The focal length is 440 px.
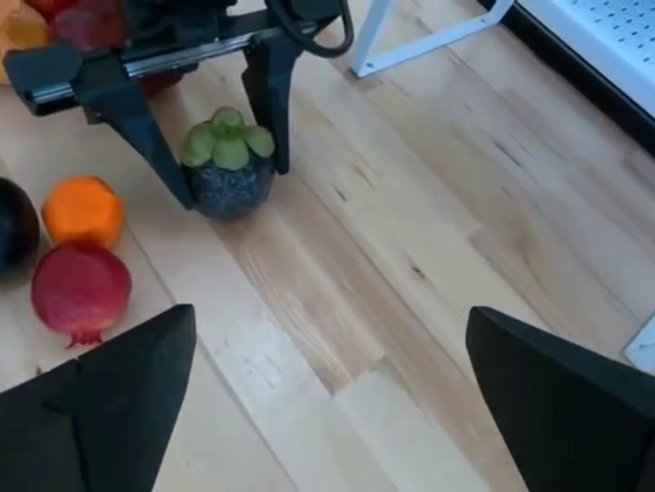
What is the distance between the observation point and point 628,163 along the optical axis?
0.43 m

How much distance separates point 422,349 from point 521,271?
10.7 cm

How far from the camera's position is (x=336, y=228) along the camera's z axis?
0.30 m

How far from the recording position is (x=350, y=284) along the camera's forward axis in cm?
28.6

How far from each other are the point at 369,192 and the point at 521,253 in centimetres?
12.2

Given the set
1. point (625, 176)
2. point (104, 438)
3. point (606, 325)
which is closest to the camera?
point (104, 438)

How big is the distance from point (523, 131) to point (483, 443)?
0.902 feet

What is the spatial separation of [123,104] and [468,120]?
0.29 m

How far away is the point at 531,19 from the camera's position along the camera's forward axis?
1.572ft

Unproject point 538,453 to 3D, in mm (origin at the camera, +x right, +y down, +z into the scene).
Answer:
(39, 38, 84)

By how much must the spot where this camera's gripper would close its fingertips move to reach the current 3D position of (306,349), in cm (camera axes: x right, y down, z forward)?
(-1.5, 4.0, 14.8)

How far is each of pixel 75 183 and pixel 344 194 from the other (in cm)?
17.3

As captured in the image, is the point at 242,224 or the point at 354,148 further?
the point at 354,148

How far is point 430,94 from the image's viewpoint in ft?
1.32

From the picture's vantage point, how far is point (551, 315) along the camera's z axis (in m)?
0.32

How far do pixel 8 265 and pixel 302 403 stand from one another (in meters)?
0.17

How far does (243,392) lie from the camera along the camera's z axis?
0.24 meters

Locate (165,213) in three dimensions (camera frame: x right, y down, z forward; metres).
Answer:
(-0.102, -0.020, 0.273)

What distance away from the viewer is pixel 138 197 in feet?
0.90

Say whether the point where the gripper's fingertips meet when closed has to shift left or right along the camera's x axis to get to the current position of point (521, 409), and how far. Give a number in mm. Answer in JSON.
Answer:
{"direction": "right", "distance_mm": 35}

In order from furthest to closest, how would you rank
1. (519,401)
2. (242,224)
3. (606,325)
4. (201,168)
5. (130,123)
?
(606,325) > (242,224) > (201,168) > (130,123) > (519,401)

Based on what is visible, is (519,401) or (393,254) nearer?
(519,401)

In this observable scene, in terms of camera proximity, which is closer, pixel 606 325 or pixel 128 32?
pixel 128 32

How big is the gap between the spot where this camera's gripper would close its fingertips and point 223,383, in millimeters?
149

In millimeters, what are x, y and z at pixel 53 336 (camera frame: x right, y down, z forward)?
(-144, 48, 221)

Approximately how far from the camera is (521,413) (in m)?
0.09

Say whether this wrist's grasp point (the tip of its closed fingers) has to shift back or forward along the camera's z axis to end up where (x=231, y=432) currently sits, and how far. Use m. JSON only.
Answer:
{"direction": "forward", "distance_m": 0.116}
